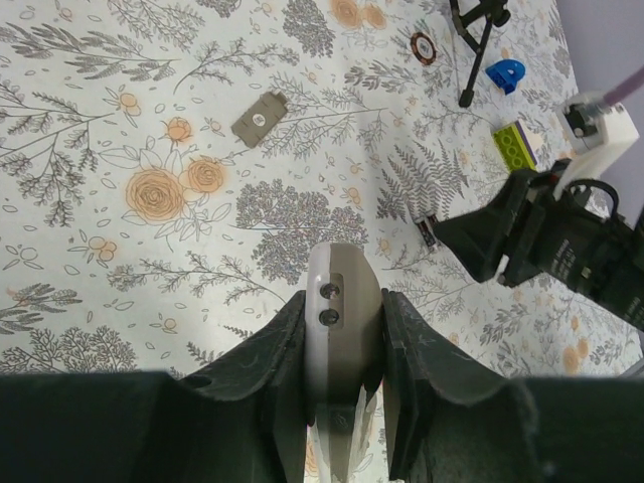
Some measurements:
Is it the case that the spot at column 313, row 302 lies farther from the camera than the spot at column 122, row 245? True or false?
False

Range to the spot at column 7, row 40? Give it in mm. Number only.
293

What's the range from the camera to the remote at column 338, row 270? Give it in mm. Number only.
120

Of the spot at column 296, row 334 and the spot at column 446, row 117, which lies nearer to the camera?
spot at column 296, row 334

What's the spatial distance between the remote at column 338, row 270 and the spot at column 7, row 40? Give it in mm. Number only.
300

